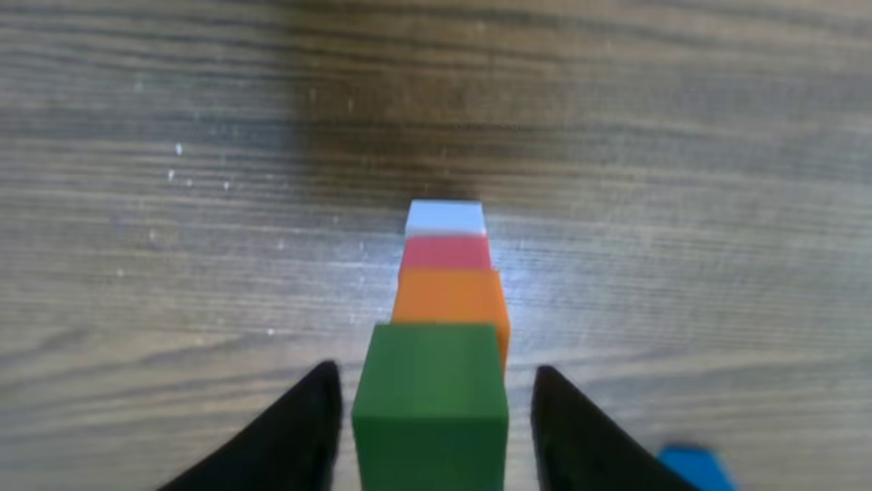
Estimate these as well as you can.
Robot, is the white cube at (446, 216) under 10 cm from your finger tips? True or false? true
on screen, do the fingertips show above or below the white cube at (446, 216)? below
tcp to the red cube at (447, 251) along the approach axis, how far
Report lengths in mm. 42 mm
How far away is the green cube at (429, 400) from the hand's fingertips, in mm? 22 mm
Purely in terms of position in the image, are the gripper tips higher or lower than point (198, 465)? higher
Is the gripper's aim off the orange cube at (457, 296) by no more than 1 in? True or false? true
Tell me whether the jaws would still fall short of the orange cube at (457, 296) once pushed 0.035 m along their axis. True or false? false
